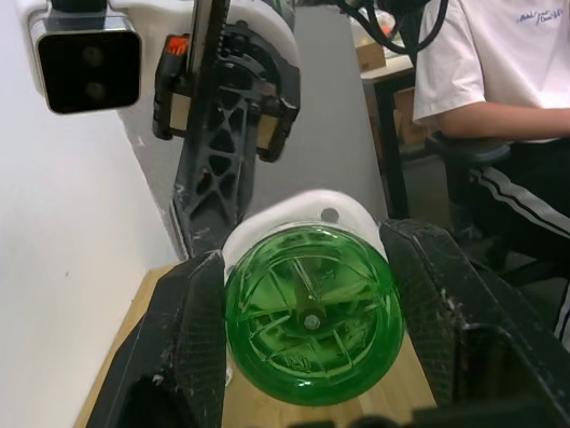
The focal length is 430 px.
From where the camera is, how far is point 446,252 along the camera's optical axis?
0.077m

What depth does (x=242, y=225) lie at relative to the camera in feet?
0.377

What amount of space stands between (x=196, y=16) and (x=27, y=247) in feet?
1.077

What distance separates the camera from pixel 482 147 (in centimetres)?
87.1

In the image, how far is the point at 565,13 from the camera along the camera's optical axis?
34.74 inches

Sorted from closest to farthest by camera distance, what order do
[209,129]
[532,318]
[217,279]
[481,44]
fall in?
[532,318] < [217,279] < [209,129] < [481,44]

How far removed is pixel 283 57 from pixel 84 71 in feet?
0.249

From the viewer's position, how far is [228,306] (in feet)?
0.314

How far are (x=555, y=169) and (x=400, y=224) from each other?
947 millimetres

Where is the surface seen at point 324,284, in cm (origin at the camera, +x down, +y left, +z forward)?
(1.6, -0.9, 9.7)

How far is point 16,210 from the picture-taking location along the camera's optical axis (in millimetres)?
384

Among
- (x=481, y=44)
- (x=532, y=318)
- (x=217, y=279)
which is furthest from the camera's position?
(x=481, y=44)

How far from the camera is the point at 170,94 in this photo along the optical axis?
16.4 cm

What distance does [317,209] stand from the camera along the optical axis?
10.8 centimetres

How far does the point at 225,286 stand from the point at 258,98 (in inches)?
3.49

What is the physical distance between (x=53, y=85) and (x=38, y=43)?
0.016 metres

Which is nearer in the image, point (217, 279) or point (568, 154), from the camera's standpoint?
point (217, 279)

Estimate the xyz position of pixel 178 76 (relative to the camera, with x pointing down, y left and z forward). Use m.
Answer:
(-0.052, 0.041, 0.162)

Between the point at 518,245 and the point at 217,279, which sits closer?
the point at 217,279

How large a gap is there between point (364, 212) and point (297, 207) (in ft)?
0.055

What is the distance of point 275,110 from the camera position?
16.5 centimetres

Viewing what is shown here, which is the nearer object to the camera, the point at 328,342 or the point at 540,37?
the point at 328,342

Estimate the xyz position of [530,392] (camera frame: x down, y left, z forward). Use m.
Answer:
(0.026, -0.036, 0.063)
